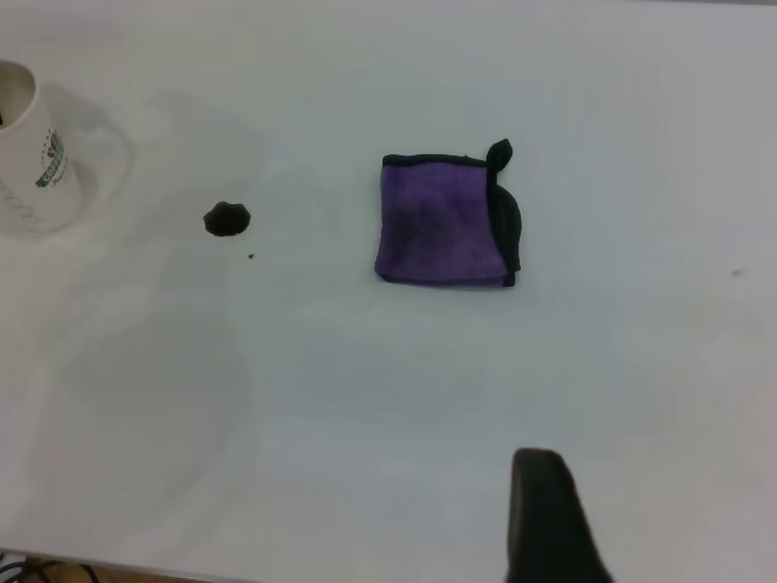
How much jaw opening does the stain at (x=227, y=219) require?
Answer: about 3.9 cm
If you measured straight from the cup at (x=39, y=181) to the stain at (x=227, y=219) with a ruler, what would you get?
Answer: about 14.3 cm
